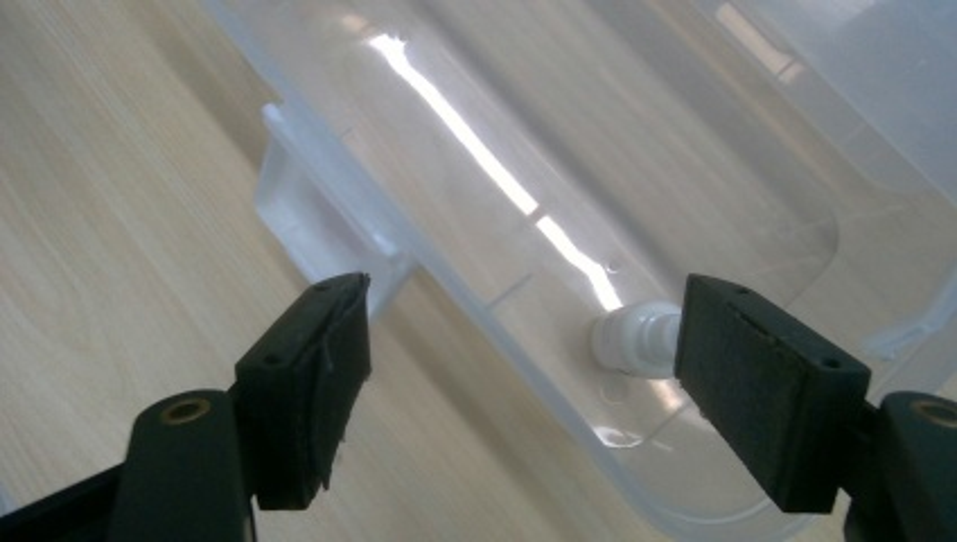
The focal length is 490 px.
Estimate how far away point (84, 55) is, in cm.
25.8
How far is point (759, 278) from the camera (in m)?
0.25
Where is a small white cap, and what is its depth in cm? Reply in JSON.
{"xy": [630, 337], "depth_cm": 18.8}
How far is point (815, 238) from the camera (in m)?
0.25
